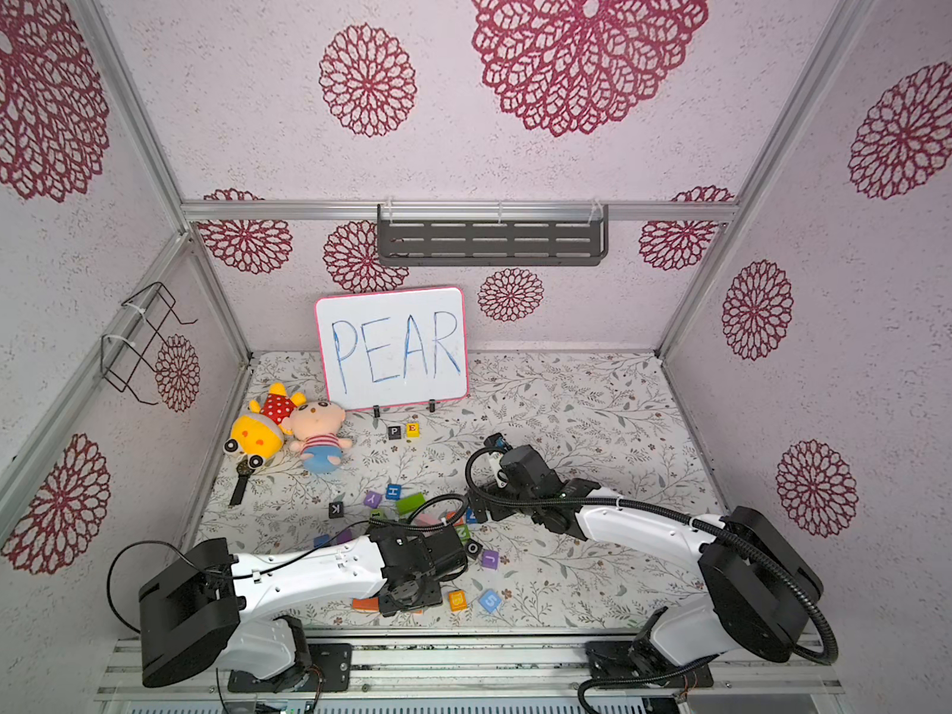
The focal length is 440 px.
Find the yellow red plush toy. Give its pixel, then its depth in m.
(258, 435), 0.984 m
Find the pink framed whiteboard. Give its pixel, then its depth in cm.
(394, 347), 106.2 cm
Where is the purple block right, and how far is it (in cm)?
(491, 559), 86.7 cm
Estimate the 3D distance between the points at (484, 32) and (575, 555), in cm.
95.3
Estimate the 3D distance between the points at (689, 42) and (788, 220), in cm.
37.8
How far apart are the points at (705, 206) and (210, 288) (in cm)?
114.1
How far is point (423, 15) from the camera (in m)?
0.71
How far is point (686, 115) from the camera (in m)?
0.83
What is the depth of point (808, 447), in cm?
80.7
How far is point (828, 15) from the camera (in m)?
0.71
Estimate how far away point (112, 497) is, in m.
0.78
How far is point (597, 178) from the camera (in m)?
0.92
